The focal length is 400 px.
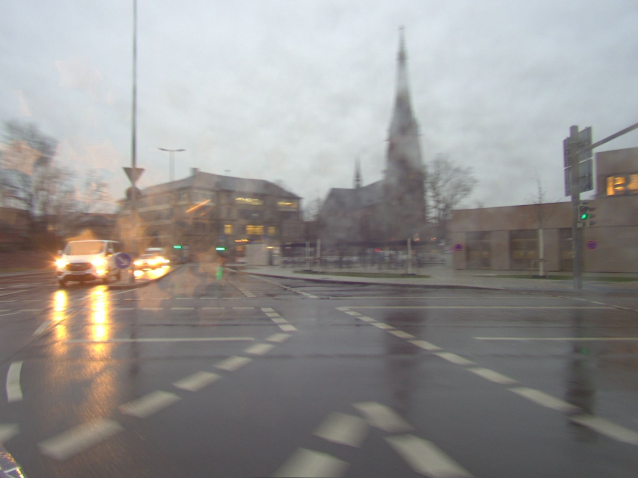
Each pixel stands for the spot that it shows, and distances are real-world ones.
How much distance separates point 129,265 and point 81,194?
184 feet

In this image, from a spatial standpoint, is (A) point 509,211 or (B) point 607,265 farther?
(A) point 509,211

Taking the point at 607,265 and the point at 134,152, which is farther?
the point at 607,265

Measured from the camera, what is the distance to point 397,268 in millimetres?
36687

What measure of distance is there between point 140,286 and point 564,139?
59.2 ft

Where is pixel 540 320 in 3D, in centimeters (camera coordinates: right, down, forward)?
(1498, 539, 2807)

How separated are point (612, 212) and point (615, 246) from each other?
2.04m

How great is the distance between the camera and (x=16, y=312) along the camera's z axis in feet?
28.1

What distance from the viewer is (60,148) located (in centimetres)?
7365

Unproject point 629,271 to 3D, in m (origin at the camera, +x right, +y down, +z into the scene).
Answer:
(18.78, 1.89, 25.40)

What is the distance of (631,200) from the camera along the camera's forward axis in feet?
83.3

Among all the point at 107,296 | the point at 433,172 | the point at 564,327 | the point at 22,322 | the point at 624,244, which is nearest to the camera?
the point at 22,322

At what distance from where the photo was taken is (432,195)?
262 ft

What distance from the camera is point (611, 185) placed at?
26.1m

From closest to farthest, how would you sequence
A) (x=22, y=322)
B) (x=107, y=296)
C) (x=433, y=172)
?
(x=22, y=322), (x=107, y=296), (x=433, y=172)

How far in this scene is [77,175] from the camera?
6285cm

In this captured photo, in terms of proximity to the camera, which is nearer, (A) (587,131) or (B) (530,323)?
(A) (587,131)

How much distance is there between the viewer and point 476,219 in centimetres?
3079

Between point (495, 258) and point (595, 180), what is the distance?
1496 centimetres

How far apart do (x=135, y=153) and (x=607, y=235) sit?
27669mm

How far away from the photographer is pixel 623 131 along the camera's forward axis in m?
13.8

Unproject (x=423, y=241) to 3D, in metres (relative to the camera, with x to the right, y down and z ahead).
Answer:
(9.65, 0.28, 37.62)

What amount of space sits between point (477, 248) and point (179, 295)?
82.6 feet
